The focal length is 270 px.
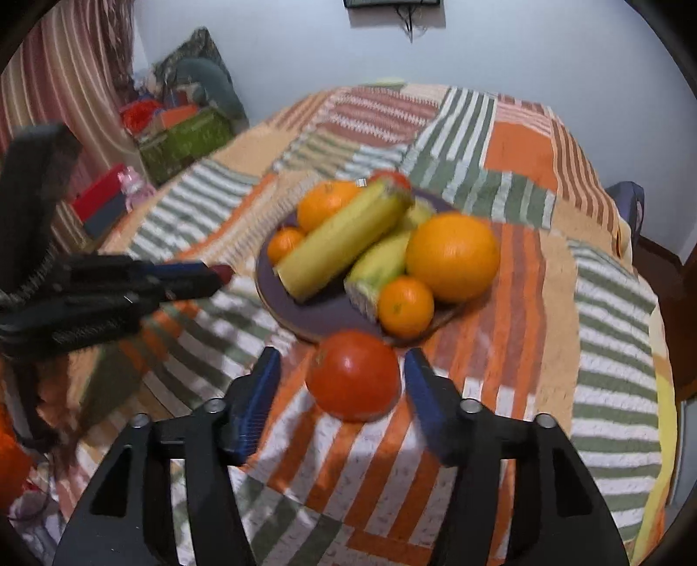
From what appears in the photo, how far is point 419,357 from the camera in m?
0.106

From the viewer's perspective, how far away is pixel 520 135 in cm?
32.2

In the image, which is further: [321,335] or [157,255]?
[157,255]

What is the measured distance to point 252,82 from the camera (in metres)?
1.103

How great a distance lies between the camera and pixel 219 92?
1.076 metres

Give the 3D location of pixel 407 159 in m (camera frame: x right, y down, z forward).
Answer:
(0.088, -0.171, 0.321)

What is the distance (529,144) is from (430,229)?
1.146 ft

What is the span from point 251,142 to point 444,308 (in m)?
0.414

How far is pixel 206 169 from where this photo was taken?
358mm

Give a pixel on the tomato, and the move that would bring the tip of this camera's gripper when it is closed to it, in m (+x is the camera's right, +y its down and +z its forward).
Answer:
(354, 380), offset (0.005, 0.005, -0.012)

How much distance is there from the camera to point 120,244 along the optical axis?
0.294m

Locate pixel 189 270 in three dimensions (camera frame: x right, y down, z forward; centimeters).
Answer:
(-10.0, -1.2, 15.8)

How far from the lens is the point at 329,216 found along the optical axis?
0.207 meters

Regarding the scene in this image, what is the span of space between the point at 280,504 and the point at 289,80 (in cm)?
153.8

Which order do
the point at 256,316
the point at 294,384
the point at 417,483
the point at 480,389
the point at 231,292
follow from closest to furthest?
the point at 417,483 < the point at 480,389 < the point at 294,384 < the point at 256,316 < the point at 231,292

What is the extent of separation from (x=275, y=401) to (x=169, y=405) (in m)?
0.086

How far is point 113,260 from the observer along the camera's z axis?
13.7 cm

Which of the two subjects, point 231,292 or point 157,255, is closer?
point 231,292
